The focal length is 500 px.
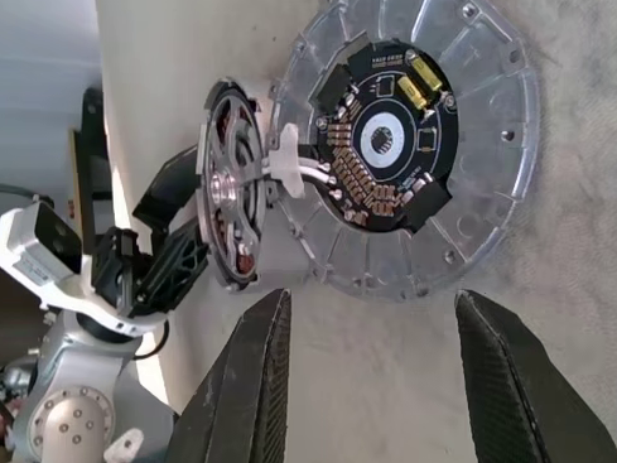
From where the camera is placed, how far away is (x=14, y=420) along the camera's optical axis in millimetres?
342

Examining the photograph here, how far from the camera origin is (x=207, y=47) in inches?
12.96

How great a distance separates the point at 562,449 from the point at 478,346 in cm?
2.7

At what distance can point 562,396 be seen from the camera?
0.226 ft

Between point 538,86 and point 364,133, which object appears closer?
point 538,86

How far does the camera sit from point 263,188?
18.8 centimetres

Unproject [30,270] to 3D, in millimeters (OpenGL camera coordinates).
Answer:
(-157, -22, -281)

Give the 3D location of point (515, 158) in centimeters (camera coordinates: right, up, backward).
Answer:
(5.4, 1.9, -12.8)

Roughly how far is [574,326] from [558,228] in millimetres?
25

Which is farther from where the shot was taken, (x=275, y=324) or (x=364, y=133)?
(x=364, y=133)

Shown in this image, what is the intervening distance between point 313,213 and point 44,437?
0.265 meters

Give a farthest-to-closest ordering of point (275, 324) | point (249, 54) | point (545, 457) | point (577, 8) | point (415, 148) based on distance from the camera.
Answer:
1. point (249, 54)
2. point (415, 148)
3. point (577, 8)
4. point (275, 324)
5. point (545, 457)

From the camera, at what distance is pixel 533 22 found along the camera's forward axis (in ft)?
0.411

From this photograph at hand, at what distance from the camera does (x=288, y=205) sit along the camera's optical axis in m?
0.195

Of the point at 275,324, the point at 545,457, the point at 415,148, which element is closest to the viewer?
the point at 545,457

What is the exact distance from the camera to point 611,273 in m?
0.114

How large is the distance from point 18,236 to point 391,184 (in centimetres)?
22.3

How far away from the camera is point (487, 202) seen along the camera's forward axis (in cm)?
13.5

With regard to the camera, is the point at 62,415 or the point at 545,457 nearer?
the point at 545,457

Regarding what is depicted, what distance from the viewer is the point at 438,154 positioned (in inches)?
5.71

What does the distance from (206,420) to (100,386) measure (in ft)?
1.037

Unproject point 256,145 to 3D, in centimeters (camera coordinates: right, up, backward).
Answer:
(-1.9, 3.2, -18.6)

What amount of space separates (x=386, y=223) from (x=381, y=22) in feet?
0.211
